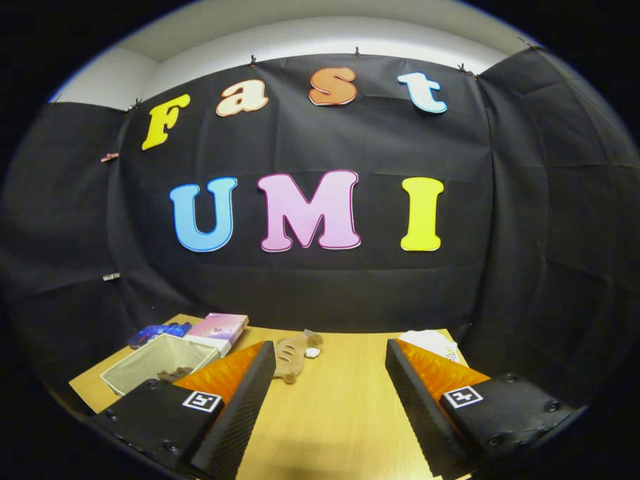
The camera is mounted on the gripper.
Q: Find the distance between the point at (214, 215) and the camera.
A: 83.2 centimeters.
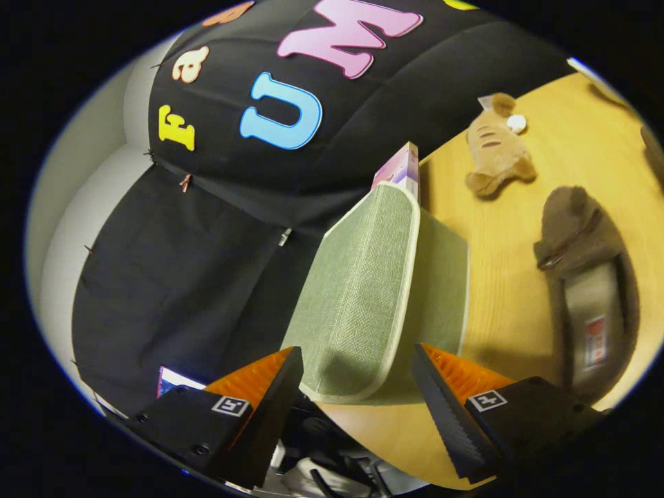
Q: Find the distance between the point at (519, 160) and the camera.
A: 21.6 centimeters.
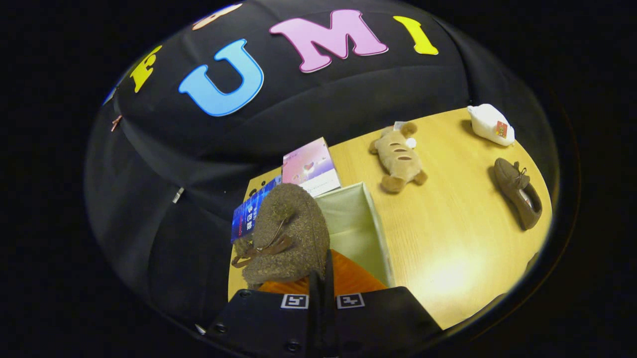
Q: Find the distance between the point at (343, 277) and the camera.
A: 9.4 centimeters.
